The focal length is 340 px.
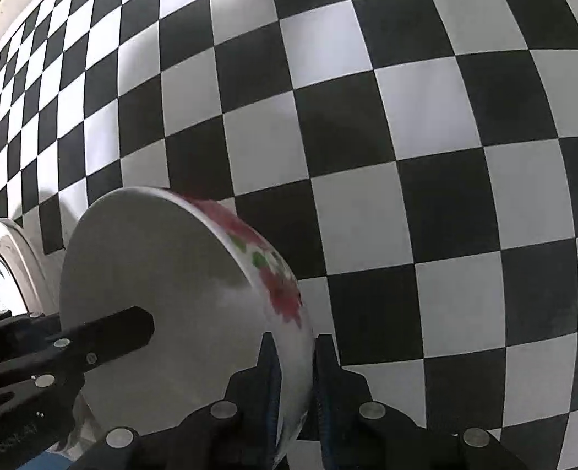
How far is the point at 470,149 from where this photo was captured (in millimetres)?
128

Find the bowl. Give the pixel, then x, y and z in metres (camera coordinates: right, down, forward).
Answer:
(166, 280), at (-0.064, 0.023, 0.170)

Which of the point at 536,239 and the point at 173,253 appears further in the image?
the point at 173,253

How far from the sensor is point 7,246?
0.595 feet

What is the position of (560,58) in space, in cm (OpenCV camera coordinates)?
(12.7, -8.8, 10.8)

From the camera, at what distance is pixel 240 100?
163mm

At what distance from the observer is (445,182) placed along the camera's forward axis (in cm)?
13.3

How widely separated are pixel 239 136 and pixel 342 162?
2.10 inches

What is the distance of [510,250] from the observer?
12.4 centimetres

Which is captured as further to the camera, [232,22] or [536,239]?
[232,22]

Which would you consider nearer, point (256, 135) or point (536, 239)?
point (536, 239)

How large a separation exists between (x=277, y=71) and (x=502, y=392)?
0.189 metres

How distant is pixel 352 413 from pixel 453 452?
0.090ft

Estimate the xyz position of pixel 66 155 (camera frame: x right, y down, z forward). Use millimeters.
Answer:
(-169, -63, 216)

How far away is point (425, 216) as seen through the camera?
0.447 feet

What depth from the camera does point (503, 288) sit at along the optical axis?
0.410 feet

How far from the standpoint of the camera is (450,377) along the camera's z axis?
0.437 feet

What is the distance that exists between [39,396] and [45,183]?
0.206 metres
